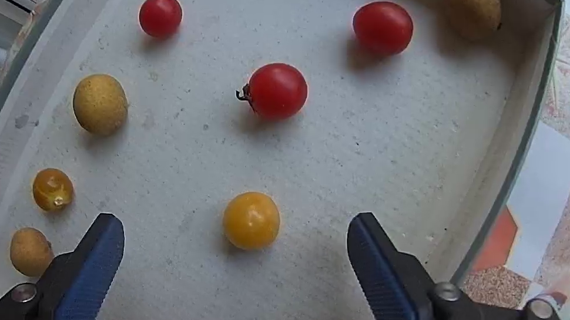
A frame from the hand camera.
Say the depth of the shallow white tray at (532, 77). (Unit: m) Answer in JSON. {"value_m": 0.102}
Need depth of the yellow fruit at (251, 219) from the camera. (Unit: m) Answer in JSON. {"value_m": 0.124}
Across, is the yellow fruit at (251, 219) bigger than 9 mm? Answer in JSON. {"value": true}
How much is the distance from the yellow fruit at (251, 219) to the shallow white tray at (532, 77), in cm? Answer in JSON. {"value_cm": 12.1}
